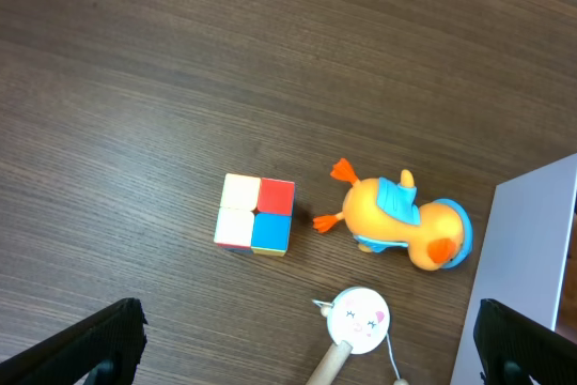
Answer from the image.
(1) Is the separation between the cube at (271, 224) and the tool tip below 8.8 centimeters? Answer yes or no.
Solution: no
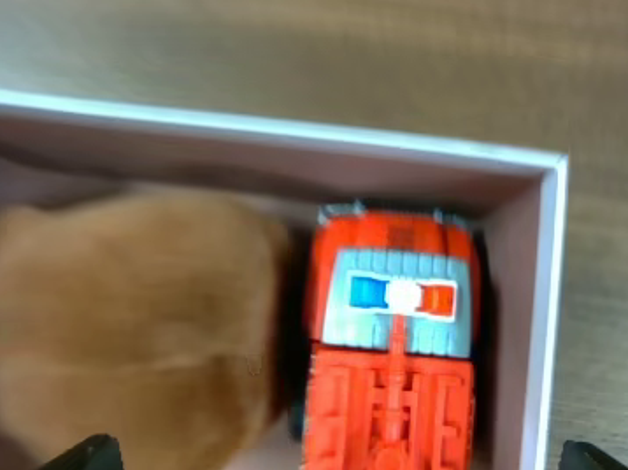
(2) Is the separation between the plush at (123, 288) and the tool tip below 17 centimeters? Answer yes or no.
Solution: yes
